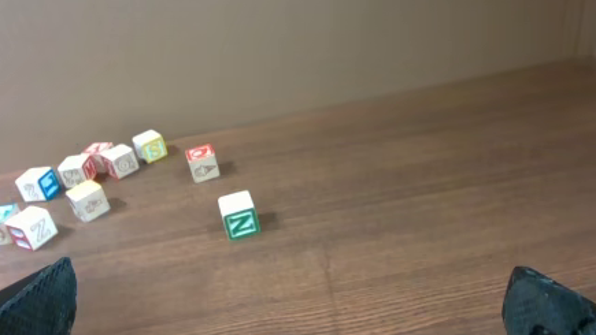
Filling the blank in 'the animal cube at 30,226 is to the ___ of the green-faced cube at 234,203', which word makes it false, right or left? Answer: right
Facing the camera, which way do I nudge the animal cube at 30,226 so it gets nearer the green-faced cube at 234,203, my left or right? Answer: left
